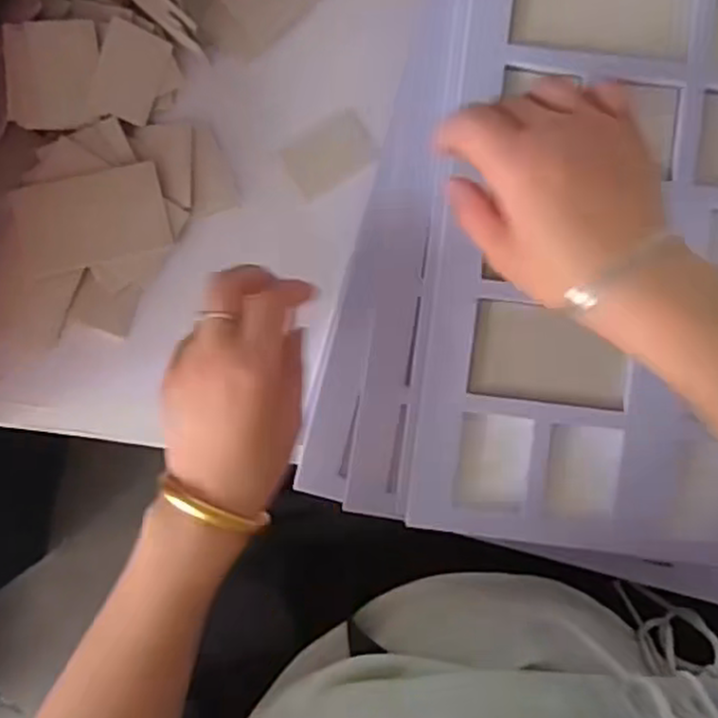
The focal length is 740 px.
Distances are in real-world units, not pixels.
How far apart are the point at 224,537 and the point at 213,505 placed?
19 millimetres

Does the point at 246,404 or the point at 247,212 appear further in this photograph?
the point at 247,212

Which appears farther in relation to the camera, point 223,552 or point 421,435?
point 421,435

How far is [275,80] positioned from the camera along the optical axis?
1.538ft

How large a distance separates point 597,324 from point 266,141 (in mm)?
250

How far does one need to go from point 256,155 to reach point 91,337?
157mm

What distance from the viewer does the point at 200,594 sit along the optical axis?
37.3cm

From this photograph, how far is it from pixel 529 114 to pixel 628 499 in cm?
22.5

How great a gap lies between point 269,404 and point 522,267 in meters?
0.14

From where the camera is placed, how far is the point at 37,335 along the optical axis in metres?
0.46

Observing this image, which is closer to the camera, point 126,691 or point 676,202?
point 126,691

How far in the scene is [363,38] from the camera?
0.46 meters

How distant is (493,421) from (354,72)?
0.23 m

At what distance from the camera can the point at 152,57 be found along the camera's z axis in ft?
1.47

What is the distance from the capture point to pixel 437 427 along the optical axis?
0.43 metres

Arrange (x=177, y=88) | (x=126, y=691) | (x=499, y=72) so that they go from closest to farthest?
(x=126, y=691) → (x=499, y=72) → (x=177, y=88)

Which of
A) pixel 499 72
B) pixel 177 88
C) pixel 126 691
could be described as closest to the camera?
pixel 126 691

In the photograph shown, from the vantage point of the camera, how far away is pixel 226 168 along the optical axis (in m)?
0.47

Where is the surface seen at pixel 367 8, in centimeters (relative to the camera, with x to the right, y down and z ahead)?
(0.4, -21.8, 46.1)

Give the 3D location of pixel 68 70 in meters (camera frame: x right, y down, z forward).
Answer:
(-0.172, -0.171, 0.432)

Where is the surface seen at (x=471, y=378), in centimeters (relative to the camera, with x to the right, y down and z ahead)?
(6.4, 1.1, 42.6)

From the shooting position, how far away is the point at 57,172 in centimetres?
44.8

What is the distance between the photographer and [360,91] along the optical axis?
1.532 ft
